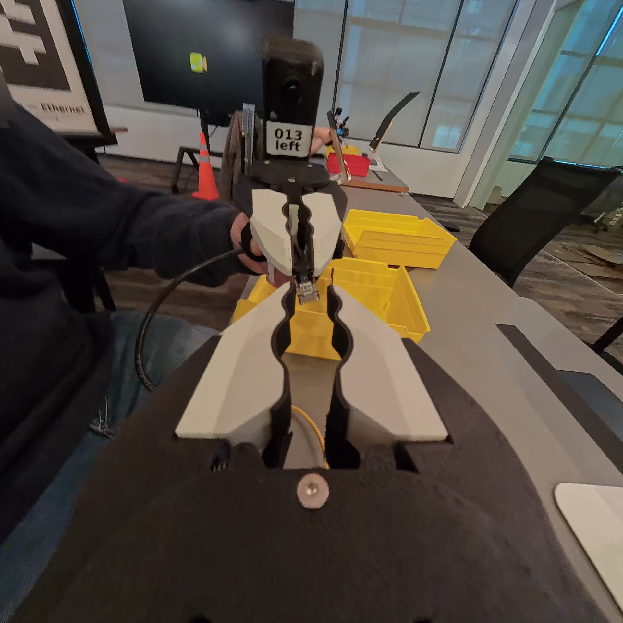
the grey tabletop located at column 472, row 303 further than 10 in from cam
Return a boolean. True
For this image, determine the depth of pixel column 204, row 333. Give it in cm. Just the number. 49.6
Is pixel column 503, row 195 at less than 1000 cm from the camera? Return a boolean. True
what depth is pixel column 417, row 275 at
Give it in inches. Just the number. 30.3
